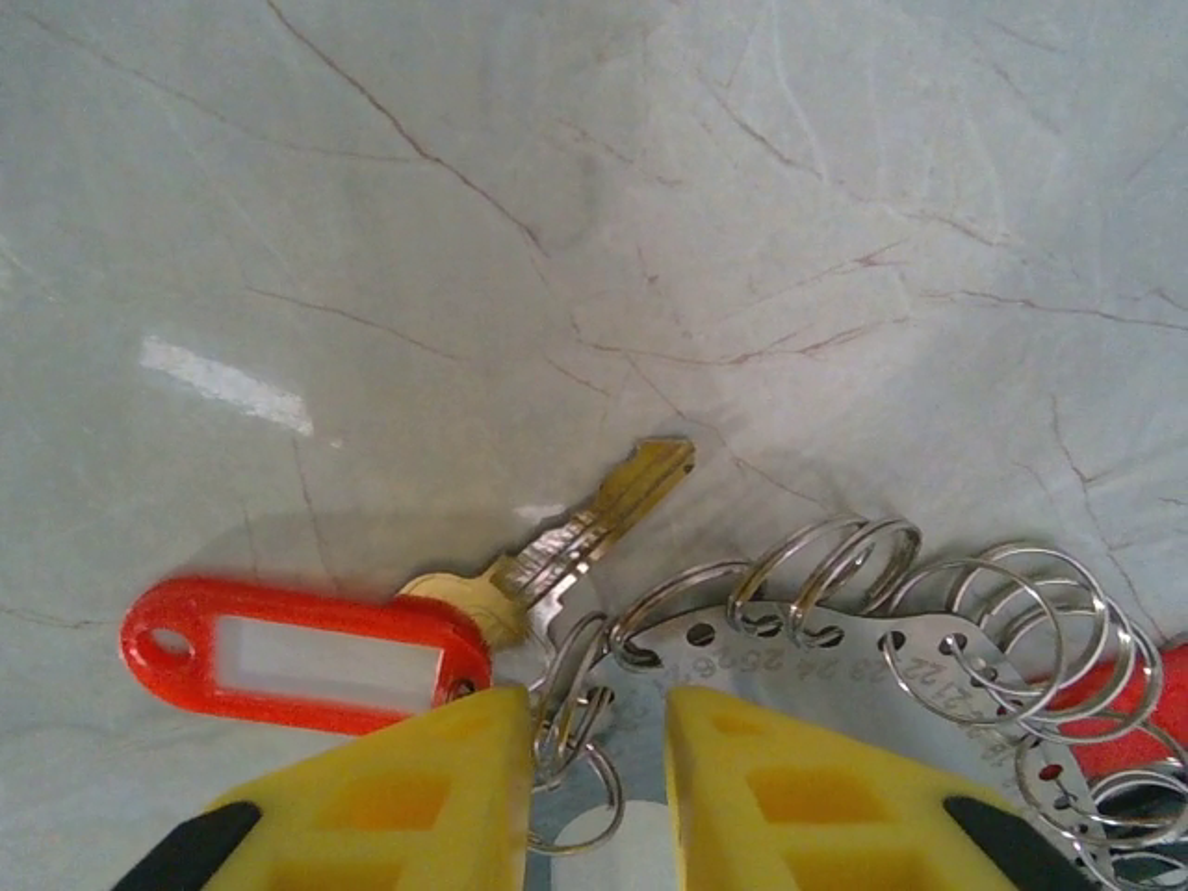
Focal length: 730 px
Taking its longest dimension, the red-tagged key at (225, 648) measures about 4.9 cm.
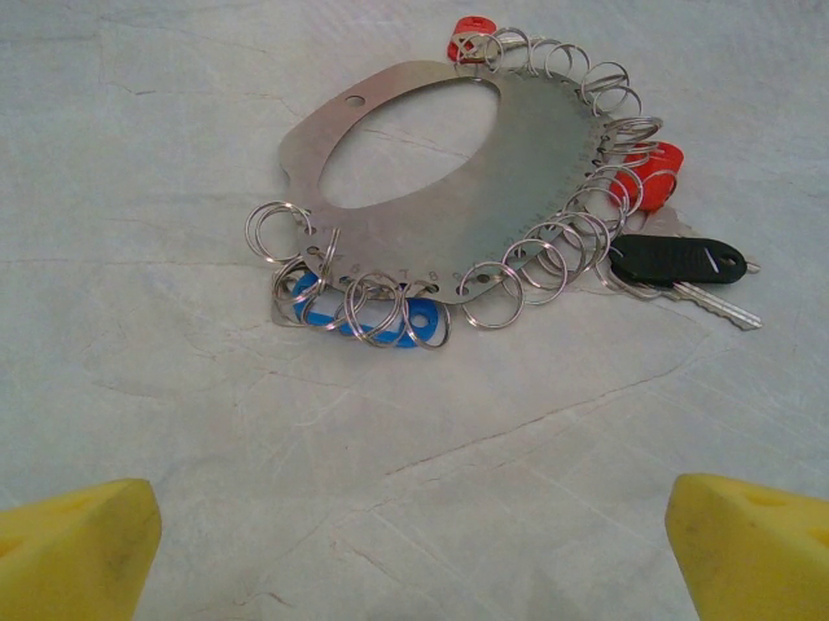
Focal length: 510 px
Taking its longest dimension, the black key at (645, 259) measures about 5.0 cm.
